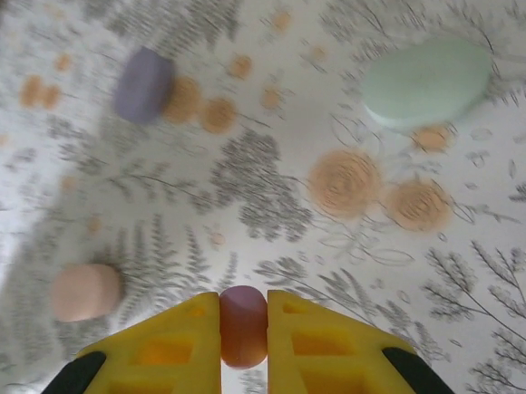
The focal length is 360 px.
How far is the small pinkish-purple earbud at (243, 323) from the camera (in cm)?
8.7
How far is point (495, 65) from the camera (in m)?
0.185
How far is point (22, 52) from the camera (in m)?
0.419
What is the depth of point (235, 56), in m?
0.267
